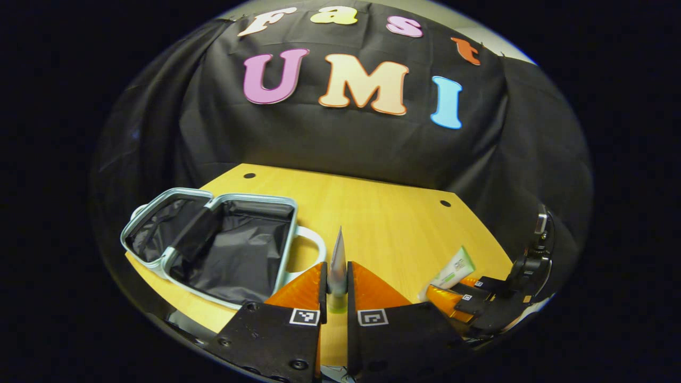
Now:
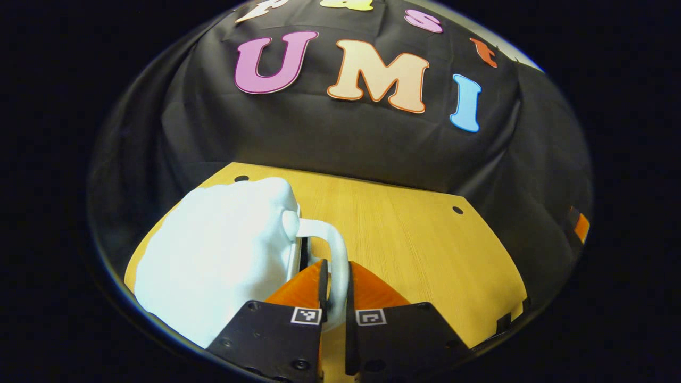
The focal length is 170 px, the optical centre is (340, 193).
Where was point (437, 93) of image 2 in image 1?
[418, 95]
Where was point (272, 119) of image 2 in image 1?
[275, 125]
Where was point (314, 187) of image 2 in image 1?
[309, 182]
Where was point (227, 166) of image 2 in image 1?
[237, 166]
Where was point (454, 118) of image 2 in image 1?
[435, 117]
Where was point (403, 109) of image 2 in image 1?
[385, 112]
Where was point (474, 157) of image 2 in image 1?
[462, 153]
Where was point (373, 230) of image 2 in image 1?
[355, 215]
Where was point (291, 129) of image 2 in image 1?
[291, 134]
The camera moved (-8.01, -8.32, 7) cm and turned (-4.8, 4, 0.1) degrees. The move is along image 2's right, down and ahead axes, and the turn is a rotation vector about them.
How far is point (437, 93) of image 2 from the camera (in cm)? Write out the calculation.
Match in image 1: (418, 95)
Lens distortion: too large to triangulate
Estimated depth ≈ 44.4 cm
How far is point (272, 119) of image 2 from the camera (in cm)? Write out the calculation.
Match in image 1: (275, 125)
Lens distortion: too large to triangulate
Estimated depth ≈ 54.1 cm
